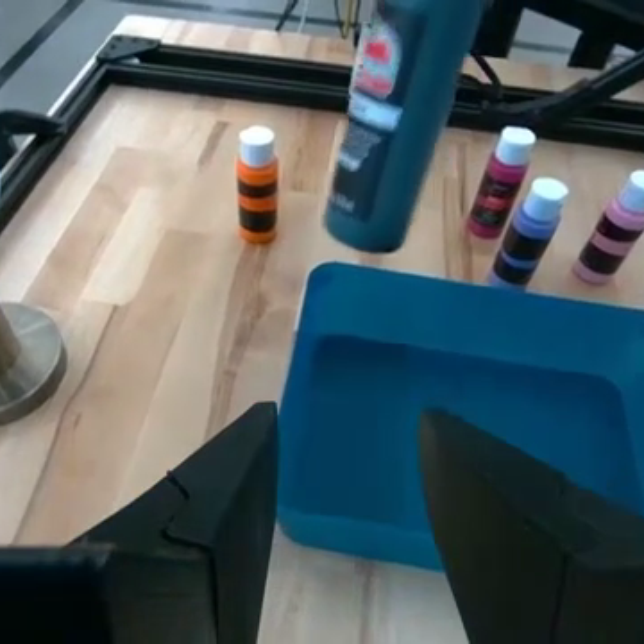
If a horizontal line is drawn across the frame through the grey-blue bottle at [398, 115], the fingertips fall below it.
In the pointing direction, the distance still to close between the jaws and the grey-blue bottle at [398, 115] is 20 cm.
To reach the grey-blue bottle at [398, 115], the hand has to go right.
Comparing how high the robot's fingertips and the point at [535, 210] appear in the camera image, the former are lower.
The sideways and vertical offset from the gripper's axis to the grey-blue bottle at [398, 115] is 4 cm right and 6 cm up.
